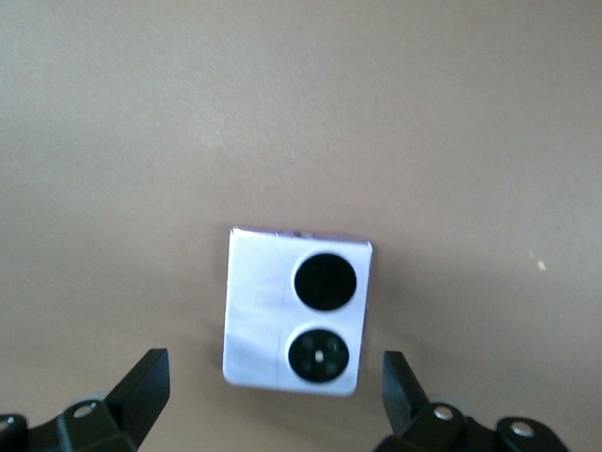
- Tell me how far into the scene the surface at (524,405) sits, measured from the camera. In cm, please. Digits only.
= 20.8
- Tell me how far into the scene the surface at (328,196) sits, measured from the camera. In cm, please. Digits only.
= 20.2
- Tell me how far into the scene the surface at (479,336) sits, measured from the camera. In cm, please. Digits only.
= 20.6
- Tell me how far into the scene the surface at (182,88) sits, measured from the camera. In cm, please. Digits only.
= 20.0
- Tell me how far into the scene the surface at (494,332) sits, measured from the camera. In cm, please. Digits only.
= 20.5
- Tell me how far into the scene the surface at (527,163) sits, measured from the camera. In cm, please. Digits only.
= 19.6
